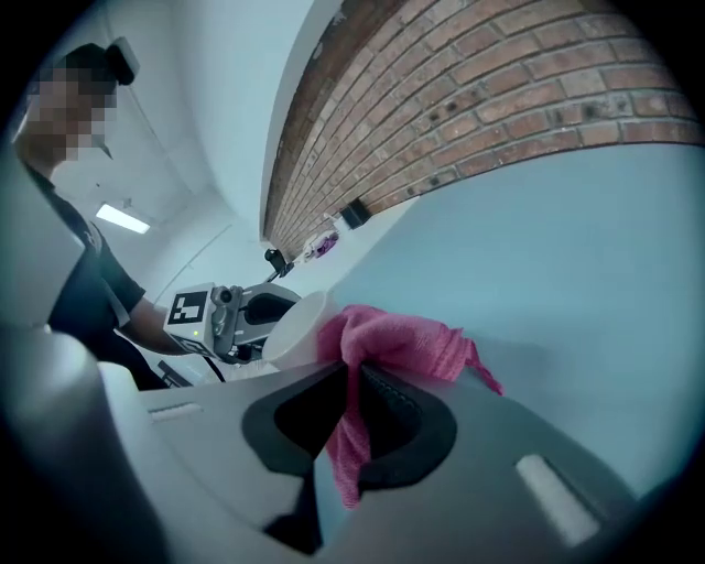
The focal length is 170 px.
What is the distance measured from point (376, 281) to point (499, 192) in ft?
1.019

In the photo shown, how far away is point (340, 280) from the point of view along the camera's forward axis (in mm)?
412

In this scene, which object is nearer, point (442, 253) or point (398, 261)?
point (442, 253)

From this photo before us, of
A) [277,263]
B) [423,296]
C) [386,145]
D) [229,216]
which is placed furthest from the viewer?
[229,216]

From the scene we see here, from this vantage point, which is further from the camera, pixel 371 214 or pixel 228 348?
pixel 371 214

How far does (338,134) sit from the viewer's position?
0.567 metres

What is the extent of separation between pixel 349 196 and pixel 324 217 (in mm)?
377

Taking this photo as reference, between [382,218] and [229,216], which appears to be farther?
[229,216]

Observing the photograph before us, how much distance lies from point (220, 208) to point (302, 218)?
3.082m

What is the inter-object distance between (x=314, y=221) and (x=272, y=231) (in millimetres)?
1656

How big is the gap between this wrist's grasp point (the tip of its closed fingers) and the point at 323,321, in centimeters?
3.0

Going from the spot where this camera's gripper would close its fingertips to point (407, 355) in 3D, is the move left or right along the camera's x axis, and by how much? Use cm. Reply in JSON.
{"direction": "right", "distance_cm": 4.0}

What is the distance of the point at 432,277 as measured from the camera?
21.4 centimetres

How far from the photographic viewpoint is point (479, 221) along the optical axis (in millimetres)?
229

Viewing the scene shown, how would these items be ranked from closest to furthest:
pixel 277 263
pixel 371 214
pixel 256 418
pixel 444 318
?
pixel 256 418, pixel 444 318, pixel 371 214, pixel 277 263

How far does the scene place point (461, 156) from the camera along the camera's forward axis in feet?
1.228

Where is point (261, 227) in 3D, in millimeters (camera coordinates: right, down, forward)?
(-1527, -866, 2437)

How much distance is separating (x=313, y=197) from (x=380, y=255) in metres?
0.908

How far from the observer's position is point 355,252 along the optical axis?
1.682 ft

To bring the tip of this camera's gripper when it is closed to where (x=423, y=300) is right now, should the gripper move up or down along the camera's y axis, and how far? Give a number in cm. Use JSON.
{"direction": "up", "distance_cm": 2.9}

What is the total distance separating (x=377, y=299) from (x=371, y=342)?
15.6 centimetres

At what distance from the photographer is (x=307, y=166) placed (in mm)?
842

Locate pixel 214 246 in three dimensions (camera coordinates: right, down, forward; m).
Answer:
(-3.011, -0.737, 2.898)

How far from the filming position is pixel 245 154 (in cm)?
90.3

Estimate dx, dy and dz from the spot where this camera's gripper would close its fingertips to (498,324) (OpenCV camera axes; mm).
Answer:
(127, -16, 7)

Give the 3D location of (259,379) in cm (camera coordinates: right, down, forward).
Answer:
(-4.5, 4.6, 6.5)

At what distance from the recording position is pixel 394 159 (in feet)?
1.703
